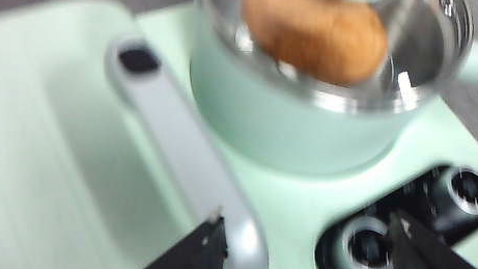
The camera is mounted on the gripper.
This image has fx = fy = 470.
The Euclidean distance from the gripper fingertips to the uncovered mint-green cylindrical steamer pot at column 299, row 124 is 12 cm.
